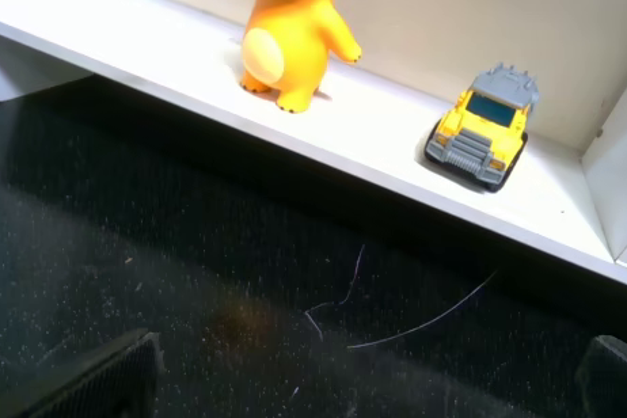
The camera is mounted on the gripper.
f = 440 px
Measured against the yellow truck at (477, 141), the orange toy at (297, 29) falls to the left in the image.
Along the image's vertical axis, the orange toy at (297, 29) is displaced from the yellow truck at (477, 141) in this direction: up.
